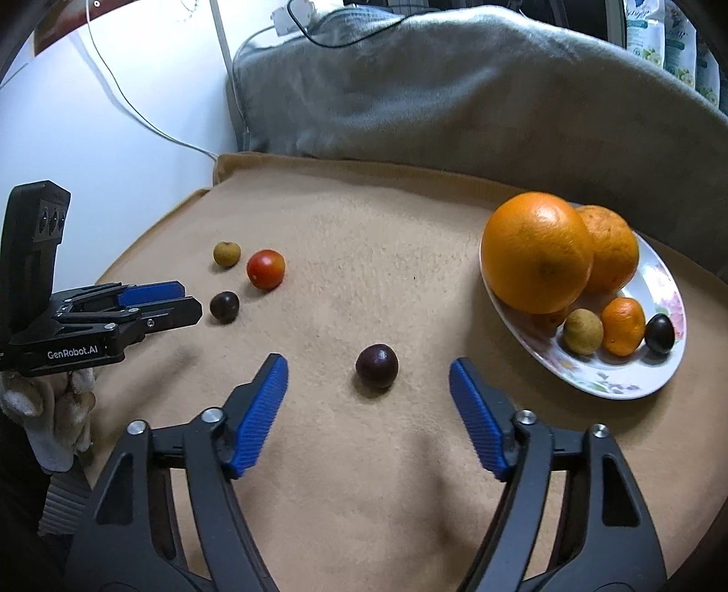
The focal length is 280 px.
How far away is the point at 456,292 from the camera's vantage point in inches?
7.41

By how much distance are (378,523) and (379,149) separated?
31.9 cm

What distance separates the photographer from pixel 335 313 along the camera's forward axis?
0.631 ft

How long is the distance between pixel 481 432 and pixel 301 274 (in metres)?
0.182

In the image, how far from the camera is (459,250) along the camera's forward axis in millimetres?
214

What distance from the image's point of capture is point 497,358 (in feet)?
0.492

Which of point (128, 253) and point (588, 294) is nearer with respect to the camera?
point (588, 294)

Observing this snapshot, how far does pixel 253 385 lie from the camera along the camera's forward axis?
88 mm

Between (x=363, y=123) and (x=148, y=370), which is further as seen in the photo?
(x=363, y=123)

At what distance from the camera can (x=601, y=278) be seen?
132 mm

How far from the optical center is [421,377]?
0.151 meters

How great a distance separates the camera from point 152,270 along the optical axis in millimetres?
268

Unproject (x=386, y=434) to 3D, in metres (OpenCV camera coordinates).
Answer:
(0.011, 0.076, 0.132)

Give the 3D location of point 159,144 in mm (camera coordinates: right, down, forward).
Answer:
(-303, -210, 286)

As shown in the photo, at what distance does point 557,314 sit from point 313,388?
0.152m

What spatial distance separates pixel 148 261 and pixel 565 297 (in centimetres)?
41.6

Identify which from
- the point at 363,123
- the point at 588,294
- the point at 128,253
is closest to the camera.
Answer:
the point at 588,294

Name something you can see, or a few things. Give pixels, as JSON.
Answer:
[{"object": "flowered plate", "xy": [637, 383]}]
